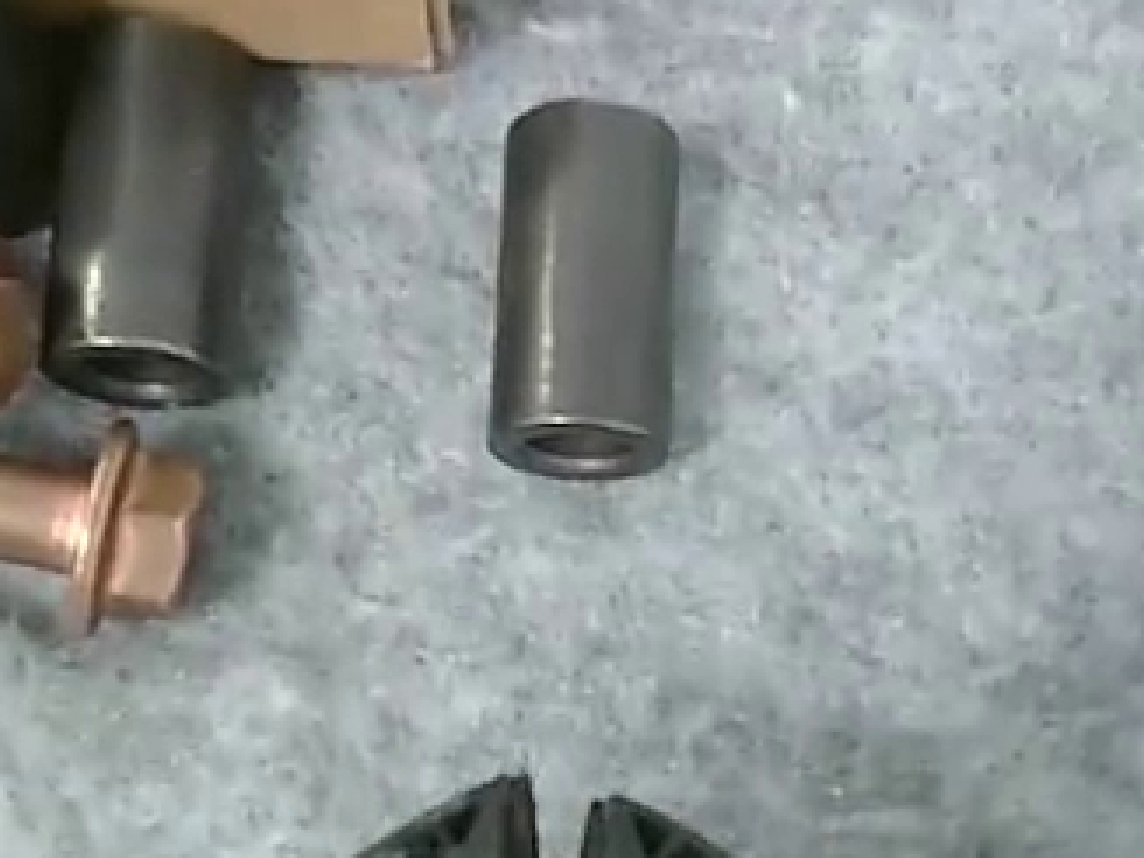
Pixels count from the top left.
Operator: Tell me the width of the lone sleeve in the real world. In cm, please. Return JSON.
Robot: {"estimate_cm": 1.8}
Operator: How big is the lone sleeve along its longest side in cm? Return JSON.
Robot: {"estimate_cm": 3.8}
